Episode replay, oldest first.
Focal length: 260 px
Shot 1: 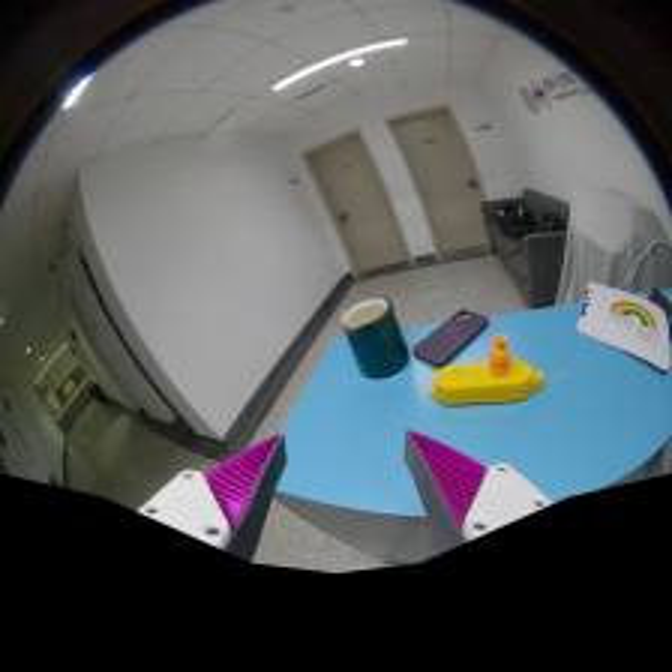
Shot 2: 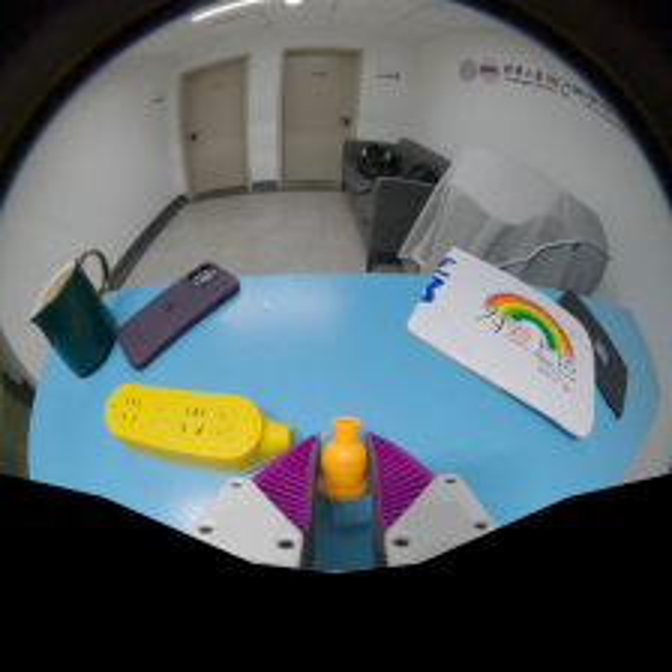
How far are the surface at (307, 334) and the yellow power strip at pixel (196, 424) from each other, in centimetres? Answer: 14.1 cm
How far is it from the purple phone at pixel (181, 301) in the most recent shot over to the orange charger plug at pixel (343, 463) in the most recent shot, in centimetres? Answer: 25.4 cm
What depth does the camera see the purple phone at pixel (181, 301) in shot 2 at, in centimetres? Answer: 26.7 cm
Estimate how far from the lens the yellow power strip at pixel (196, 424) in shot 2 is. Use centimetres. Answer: 16.2 cm
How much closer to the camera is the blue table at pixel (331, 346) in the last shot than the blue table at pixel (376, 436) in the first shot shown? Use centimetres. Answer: 10.8 cm
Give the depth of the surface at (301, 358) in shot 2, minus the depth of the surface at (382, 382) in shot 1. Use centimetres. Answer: -21.4 cm
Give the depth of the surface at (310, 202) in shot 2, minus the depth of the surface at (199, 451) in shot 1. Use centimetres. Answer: 80.2 cm
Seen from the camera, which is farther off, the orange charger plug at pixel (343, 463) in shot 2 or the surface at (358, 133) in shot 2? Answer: The surface at (358, 133) in shot 2
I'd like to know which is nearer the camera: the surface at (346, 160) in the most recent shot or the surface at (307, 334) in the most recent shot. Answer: The surface at (307, 334) in the most recent shot
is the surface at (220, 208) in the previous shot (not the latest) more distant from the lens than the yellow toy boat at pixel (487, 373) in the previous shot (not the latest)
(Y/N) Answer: Y
